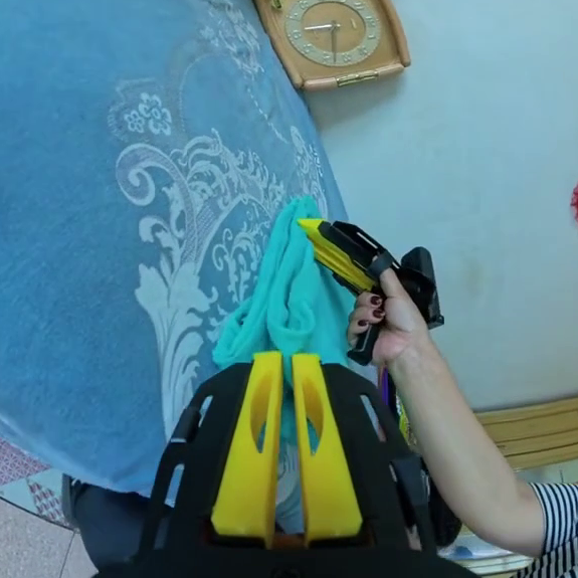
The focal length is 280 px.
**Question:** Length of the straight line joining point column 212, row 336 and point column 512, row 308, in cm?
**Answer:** 220 centimetres.

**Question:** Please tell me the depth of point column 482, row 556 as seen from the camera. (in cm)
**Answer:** 133 centimetres.

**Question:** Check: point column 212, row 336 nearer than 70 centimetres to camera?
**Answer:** Yes.

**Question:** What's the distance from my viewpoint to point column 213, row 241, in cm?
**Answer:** 36 centimetres.

